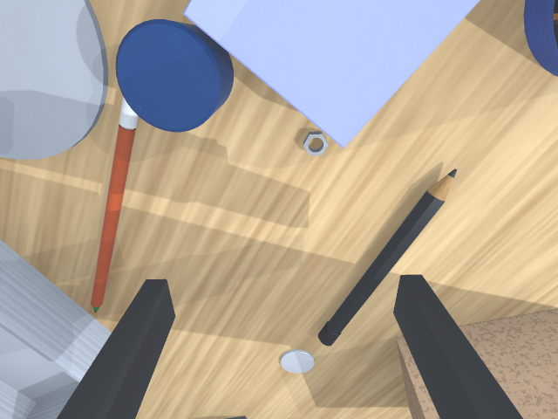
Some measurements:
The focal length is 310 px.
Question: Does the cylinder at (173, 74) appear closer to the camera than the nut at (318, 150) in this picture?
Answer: yes

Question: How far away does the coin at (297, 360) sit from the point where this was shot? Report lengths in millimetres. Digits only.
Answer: 214

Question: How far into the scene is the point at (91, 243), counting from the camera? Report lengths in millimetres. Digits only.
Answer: 172

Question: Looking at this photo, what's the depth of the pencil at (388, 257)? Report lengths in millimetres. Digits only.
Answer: 160

